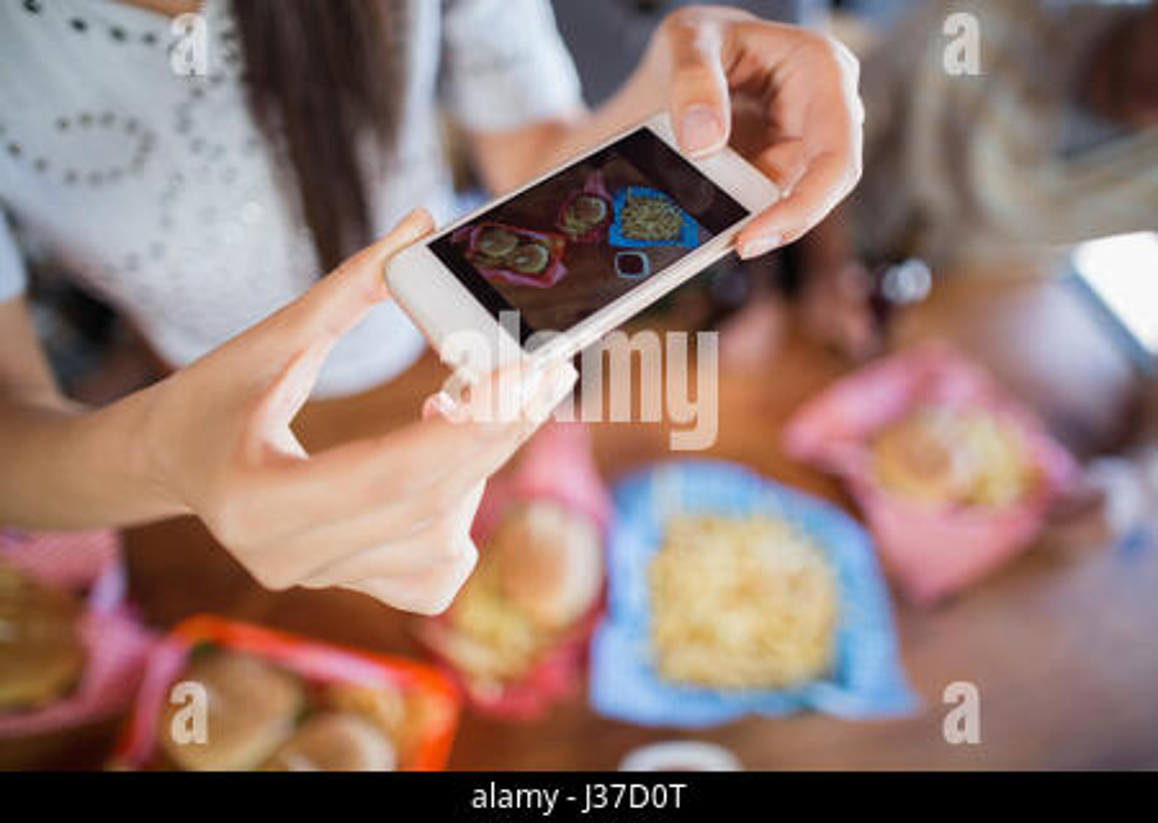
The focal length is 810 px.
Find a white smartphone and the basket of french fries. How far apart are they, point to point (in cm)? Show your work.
White smartphone: at (577, 250), depth: about 27.4 cm
Basket of french fries: at (739, 605), depth: about 50.2 cm
Difference in the image plane: about 20.0 cm
Depth difference = 50.2 - 27.4 = 22.8 cm
Distance = sqrt(difference in the image plane^2 + depth difference^2) = sqrt(20.0^2 + 22.8^2) = 30.3 cm
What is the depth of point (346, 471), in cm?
24.5
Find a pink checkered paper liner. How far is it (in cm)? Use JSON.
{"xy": [925, 525], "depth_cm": 52.1}
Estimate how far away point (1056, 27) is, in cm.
57.6
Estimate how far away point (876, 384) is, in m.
0.595
